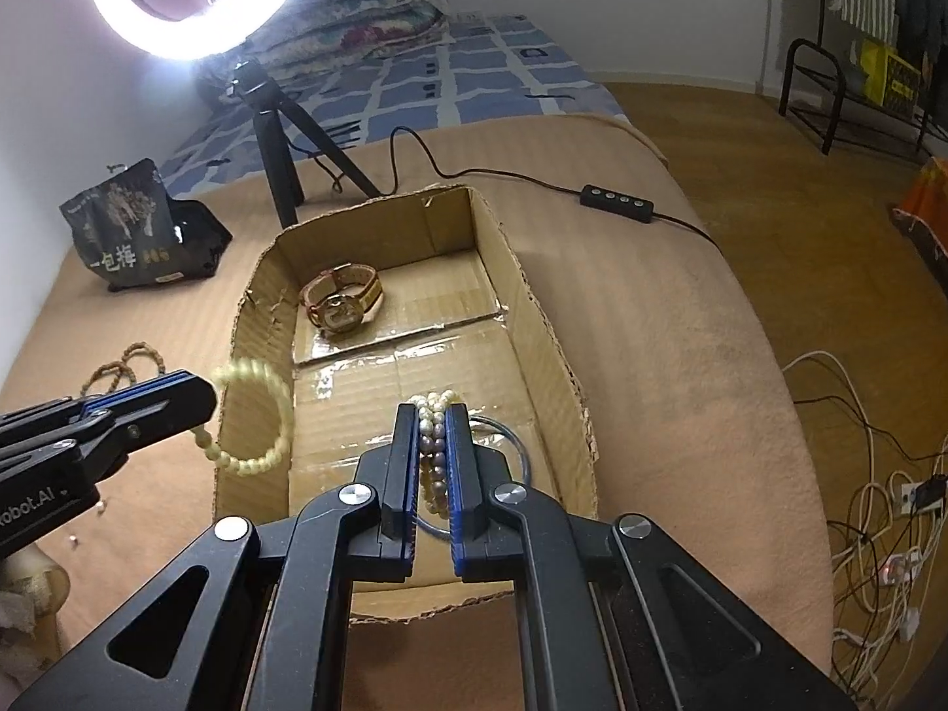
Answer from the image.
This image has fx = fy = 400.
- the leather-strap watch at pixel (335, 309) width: 6 cm
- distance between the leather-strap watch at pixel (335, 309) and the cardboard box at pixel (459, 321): 9 cm
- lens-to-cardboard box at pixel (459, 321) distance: 28 cm
